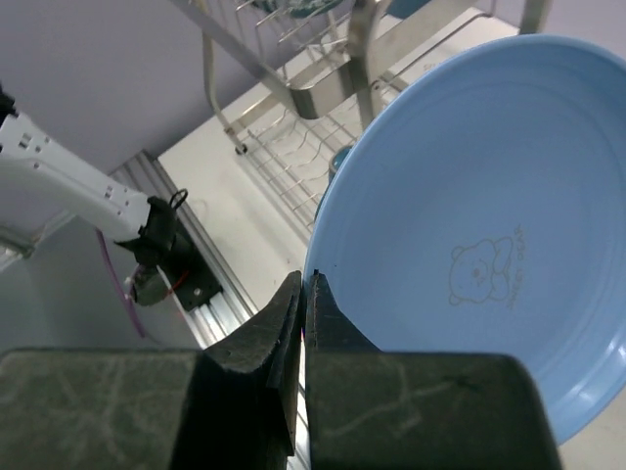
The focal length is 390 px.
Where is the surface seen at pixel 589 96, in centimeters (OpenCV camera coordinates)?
(11.7, -6.0, 16.6)

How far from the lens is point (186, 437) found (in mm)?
31

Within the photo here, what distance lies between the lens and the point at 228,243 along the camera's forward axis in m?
0.670

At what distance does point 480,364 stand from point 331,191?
0.365 ft

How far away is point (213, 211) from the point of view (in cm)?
71.0

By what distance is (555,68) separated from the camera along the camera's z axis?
0.154 meters

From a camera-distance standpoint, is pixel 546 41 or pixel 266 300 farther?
pixel 266 300

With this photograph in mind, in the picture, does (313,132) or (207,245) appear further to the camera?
(313,132)

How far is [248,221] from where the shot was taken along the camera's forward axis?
0.681 m

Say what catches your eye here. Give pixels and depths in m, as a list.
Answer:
- plate (469, 245): 0.182 m

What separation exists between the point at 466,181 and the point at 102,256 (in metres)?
0.730

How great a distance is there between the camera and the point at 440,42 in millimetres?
740

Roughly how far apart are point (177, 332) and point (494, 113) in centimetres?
58.2

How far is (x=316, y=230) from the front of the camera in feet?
0.463

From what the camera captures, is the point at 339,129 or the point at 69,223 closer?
the point at 339,129

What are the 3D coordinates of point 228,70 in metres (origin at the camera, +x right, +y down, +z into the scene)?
(-0.197, -0.344, 0.812)

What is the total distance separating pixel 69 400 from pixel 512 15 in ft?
2.995

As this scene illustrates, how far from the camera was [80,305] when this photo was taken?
679mm
